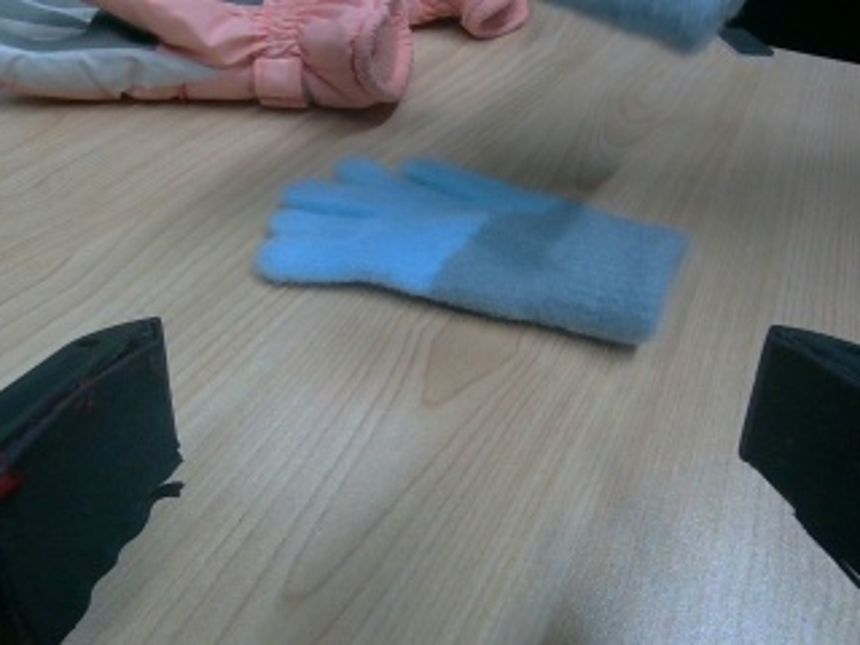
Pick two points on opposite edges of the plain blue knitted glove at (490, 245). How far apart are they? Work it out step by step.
Physical size ≈ 13.1 cm
Endpoints: (280, 208), (672, 278)
Size in the image = √((672 - 280)² + (278 - 208)²) = 398 px
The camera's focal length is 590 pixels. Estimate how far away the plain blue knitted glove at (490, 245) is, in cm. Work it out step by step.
Distance from the camera = focal length × physical size / size in the image = 590 × 13.1 / 398 = 19.4 cm
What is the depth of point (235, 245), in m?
0.200
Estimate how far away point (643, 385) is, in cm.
16.3
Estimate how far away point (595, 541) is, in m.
0.129
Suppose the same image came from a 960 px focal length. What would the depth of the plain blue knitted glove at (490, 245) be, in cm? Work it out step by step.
Distance from the camera = focal length × physical size / size in the image = 960 × 13.1 / 398 = 31.6 cm
